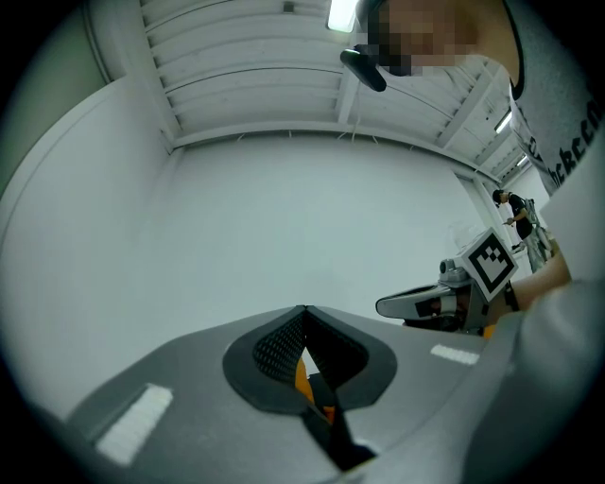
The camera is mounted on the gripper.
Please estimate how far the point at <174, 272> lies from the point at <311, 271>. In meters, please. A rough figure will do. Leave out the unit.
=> 0.89
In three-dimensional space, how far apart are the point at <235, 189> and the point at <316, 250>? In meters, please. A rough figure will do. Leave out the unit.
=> 0.78
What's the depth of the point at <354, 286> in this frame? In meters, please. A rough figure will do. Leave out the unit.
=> 0.84
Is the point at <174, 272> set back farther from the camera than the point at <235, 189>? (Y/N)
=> N
